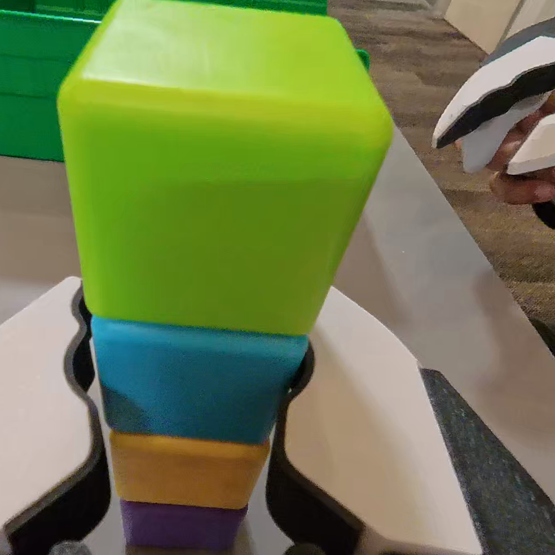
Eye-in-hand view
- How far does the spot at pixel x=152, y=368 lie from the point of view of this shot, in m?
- Maybe 0.088 meters.
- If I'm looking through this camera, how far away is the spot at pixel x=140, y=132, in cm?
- About 5.7 centimeters.
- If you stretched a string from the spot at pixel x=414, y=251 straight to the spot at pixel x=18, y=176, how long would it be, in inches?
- About 11.3 inches, straight-line.
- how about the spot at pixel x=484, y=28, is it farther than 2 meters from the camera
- Yes
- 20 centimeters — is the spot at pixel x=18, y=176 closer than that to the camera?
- No
